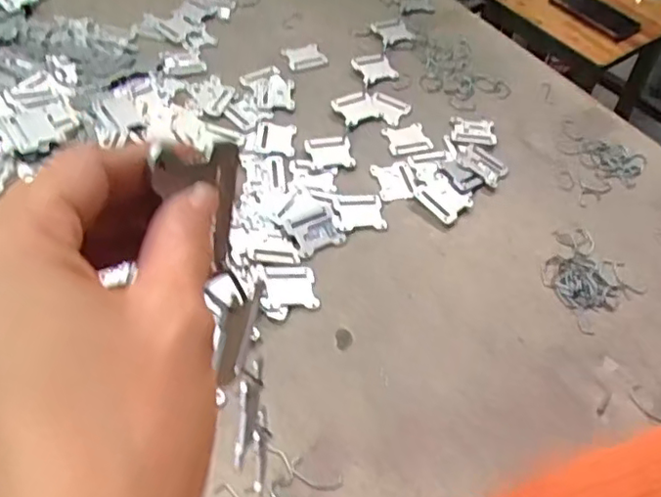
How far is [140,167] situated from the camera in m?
0.176

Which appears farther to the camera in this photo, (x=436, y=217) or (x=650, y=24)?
(x=650, y=24)

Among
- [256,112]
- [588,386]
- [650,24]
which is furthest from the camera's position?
[650,24]

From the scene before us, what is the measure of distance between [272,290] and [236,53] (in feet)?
1.212

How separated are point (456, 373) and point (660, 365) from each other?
18.8 cm

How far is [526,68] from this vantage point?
829mm

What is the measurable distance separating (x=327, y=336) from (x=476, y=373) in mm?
134

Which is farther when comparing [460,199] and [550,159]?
[550,159]

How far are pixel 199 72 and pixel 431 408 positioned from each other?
19.31 inches

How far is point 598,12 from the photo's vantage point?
1216 millimetres

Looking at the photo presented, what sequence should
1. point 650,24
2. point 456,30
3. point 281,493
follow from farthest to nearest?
1. point 650,24
2. point 456,30
3. point 281,493

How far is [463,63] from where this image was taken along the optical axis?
2.665 ft

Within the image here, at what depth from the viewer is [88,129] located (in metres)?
0.626

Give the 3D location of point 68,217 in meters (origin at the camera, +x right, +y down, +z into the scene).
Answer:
(-0.062, -0.007, 0.147)

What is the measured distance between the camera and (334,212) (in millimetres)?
627

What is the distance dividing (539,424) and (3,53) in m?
0.668

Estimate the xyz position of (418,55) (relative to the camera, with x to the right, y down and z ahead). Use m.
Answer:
(0.115, -0.253, 0.819)

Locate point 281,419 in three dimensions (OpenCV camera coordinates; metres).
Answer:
(-0.039, 0.136, 0.498)

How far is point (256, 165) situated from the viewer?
0.665 meters

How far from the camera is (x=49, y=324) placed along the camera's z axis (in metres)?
0.126

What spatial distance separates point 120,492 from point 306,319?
440mm

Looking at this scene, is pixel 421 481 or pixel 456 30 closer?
pixel 421 481

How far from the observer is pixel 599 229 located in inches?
25.94
